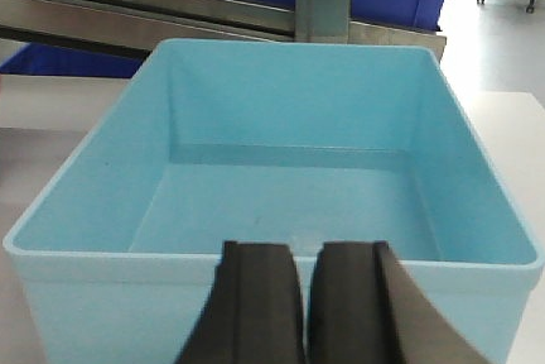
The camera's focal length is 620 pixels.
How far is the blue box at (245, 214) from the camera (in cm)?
31.0
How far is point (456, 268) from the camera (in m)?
0.28
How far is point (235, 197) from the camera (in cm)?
50.9
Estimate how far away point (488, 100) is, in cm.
72.8
